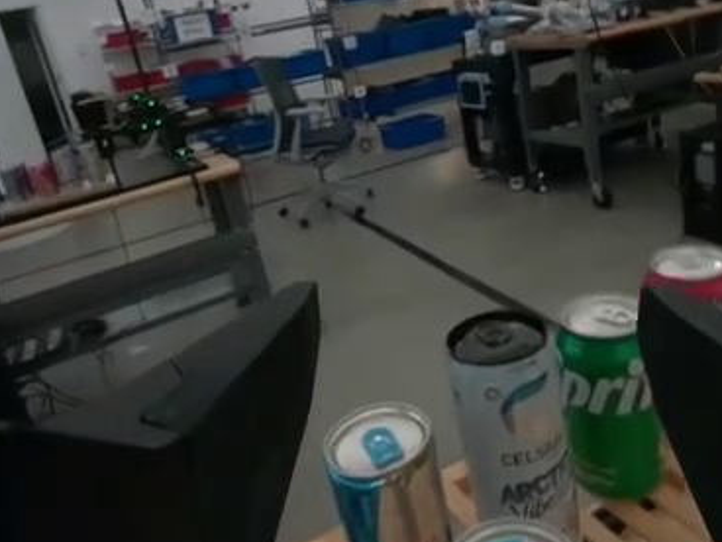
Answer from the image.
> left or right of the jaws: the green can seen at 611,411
right
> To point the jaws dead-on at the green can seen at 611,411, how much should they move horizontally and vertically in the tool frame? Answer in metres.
right by 0.094 m, down by 0.189 m
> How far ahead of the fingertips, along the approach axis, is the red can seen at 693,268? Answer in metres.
0.300 m
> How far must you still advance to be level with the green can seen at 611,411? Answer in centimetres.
22.1 cm
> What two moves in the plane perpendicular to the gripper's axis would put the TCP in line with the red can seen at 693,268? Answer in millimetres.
right by 165 mm, down by 132 mm
